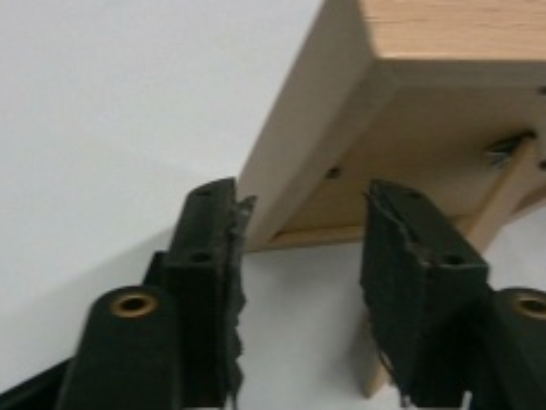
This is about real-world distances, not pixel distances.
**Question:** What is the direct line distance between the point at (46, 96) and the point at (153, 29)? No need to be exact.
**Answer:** 9 centimetres

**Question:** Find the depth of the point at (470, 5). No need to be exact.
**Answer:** 10 centimetres

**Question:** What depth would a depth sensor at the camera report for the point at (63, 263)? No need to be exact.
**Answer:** 18 centimetres

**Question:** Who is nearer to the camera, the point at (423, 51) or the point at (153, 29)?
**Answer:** The point at (423, 51)

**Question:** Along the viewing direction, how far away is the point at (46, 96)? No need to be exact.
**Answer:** 24 centimetres

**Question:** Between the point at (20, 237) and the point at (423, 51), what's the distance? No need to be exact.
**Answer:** 16 centimetres

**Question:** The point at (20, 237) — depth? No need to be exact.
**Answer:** 19 centimetres

